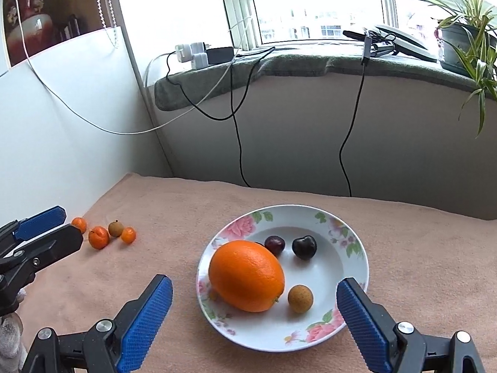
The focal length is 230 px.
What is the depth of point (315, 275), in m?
0.244
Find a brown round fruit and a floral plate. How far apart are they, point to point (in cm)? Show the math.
Brown round fruit: pixel (300, 297), depth ≈ 20.6 cm
Floral plate: pixel (277, 329), depth ≈ 19.7 cm
Gap across the image ≈ 3.6 cm
Depth gap = 20.6 − 19.7 = 0.9 cm
Total distance = √(gap across the image² + depth gap²) = √(3.6² + 0.9²) = 3.7 cm
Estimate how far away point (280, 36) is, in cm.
93.2
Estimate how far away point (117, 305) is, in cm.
25.5
